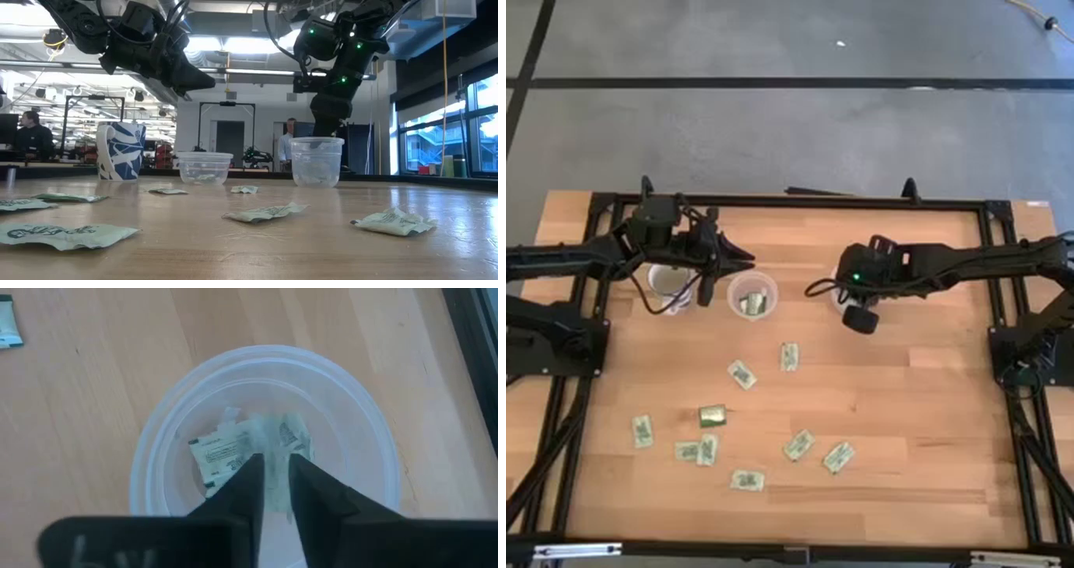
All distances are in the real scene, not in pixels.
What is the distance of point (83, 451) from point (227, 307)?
13.9 cm

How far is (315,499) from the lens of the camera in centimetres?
7.1

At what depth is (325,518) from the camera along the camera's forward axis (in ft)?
0.213

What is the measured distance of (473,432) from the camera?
0.229 meters

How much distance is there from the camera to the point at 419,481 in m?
0.213

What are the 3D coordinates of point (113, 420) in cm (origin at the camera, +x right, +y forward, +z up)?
(-8.6, 16.2, 0.4)

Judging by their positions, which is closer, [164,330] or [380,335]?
[164,330]

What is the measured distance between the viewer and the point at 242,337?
7.36 inches

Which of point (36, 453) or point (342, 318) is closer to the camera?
point (36, 453)

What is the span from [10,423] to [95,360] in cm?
6.1

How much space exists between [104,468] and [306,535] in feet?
0.440

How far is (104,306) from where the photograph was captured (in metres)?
0.166

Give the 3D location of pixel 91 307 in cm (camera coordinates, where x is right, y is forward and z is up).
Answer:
(-10.2, 16.4, 7.8)

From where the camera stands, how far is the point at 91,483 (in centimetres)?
15.6

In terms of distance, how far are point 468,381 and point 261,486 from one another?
0.840 feet

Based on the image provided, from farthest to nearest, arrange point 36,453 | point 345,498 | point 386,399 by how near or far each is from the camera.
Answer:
point 386,399, point 36,453, point 345,498

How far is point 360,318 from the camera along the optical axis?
0.212 meters

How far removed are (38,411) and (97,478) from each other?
5.4 centimetres

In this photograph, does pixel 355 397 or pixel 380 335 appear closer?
pixel 355 397

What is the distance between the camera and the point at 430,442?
21.8 centimetres

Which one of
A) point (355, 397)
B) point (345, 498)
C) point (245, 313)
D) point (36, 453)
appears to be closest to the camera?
point (345, 498)

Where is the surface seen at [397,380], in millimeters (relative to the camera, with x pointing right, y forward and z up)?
(130, 216, 40)

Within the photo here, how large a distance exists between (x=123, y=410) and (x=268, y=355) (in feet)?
0.360
